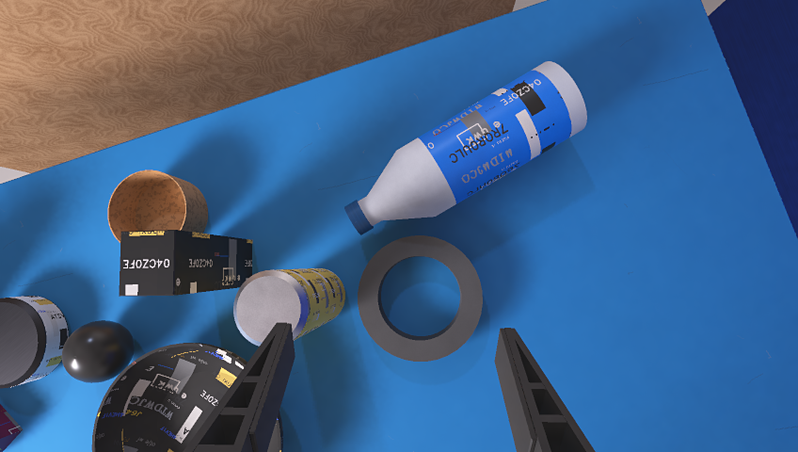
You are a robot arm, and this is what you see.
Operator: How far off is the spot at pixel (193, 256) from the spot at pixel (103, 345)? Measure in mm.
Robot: 152 millimetres.
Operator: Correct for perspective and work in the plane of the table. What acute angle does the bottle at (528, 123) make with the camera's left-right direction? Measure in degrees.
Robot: 30 deg.
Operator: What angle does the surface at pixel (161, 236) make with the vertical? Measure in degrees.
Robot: 90 deg.
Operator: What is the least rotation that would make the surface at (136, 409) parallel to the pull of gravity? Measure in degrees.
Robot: 48 deg.
